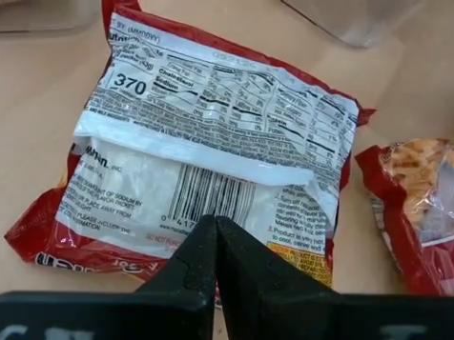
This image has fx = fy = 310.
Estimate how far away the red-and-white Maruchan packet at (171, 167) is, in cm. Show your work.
Actual span ≈ 10.8 cm
Edge pixels: (75, 128), (334, 233)
Span in pixels = √((334 − 75)² + (233 − 128)²) = 279 px
Distance from the camera = focal length × actual span ÷ span in pixels = 310 × 10.8 ÷ 279 = 12.0 cm
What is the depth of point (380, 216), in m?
0.148
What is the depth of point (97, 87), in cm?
12.2
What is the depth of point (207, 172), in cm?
11.7
